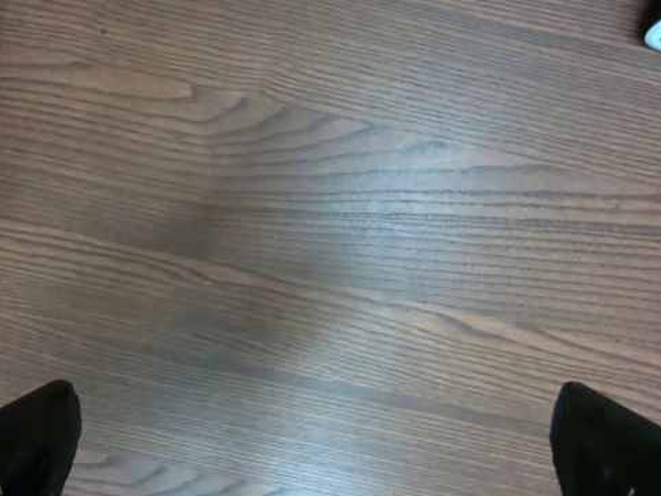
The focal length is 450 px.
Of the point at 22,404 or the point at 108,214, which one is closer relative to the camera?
the point at 22,404

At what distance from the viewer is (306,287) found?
332 mm

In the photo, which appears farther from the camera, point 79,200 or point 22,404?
point 79,200

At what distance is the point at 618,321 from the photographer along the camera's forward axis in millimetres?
349

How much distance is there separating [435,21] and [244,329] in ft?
0.867

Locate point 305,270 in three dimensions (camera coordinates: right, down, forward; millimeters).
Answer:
(-19, 17, 331)

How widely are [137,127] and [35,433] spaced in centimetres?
28.0

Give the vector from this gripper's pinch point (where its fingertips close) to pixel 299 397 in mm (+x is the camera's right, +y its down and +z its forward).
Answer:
(-18, 80, 244)

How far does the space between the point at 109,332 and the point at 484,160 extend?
0.306 meters

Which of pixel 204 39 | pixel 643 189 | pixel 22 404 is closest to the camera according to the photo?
pixel 22 404

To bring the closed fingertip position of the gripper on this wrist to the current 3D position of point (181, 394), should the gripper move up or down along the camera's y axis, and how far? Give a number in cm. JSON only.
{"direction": "down", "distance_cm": 7.7}

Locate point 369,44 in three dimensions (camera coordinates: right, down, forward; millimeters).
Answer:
(28, -146, 322)

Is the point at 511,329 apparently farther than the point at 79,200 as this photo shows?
Yes

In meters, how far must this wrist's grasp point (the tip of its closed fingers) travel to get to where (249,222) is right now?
0.243

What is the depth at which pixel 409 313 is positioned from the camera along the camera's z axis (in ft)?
1.111

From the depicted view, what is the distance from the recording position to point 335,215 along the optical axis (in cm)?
33.0

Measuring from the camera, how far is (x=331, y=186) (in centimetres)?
32.8

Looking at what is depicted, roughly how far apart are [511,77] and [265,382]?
0.289 meters

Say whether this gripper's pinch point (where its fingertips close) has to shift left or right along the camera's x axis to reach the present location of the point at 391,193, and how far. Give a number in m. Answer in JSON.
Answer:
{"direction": "right", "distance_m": 0.050}

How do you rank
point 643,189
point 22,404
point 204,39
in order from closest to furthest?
point 22,404
point 204,39
point 643,189

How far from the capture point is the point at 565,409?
87 millimetres

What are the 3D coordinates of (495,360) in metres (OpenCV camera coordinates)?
(0.125, 0.086, 0.346)

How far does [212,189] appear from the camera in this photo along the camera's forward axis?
0.323 m

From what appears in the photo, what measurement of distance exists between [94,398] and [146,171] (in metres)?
0.177

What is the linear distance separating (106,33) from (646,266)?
43.4cm

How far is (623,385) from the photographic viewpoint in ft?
1.161

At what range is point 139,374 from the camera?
33.0cm
